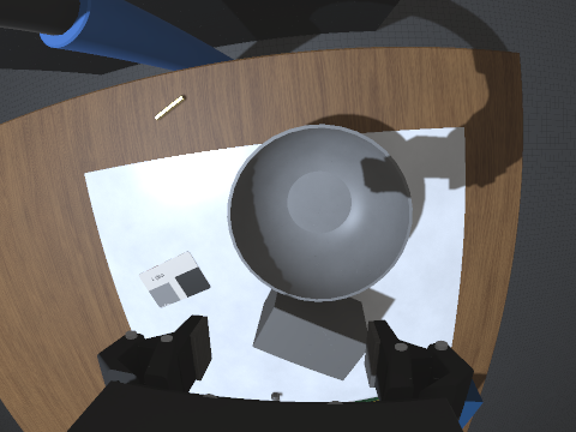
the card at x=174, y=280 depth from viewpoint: 406 millimeters
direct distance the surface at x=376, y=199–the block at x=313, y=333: 146 millimeters
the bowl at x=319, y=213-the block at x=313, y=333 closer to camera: the block
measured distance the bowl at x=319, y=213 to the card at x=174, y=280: 199 millimeters
